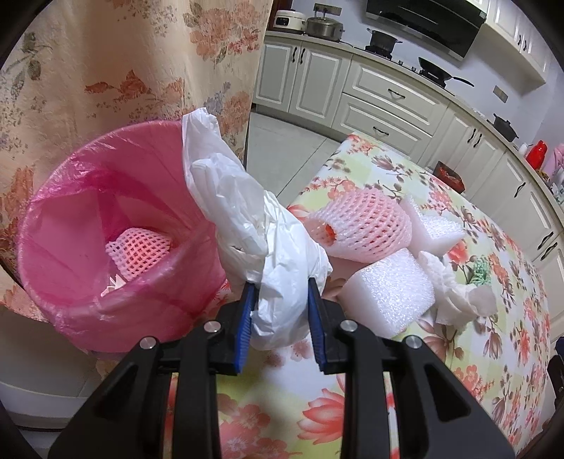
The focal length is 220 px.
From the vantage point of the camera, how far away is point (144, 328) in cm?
11.7

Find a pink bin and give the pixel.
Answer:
(71, 275)

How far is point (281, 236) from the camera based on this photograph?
0.114m

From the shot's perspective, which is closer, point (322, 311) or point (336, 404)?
point (322, 311)

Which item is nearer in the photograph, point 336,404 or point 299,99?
point 336,404

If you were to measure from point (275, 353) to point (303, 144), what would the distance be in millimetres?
1565

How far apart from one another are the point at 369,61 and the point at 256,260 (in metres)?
1.615

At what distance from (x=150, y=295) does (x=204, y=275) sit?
47 millimetres

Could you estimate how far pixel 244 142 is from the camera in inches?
22.01

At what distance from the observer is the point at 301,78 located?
4.420 ft

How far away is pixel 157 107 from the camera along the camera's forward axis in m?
0.235

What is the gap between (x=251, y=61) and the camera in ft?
1.273

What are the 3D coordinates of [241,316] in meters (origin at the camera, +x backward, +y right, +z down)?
(-0.085, -0.016, 0.035)

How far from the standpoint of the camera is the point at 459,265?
0.243m

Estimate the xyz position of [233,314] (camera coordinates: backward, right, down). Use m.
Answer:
(-0.088, -0.020, 0.035)

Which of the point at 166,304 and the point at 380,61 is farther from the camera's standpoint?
the point at 380,61

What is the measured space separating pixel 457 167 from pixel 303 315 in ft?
5.931

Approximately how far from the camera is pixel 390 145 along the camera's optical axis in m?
1.401

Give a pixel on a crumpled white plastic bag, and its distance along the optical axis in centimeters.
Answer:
(247, 212), 10.3 centimeters

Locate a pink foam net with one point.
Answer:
(141, 252)
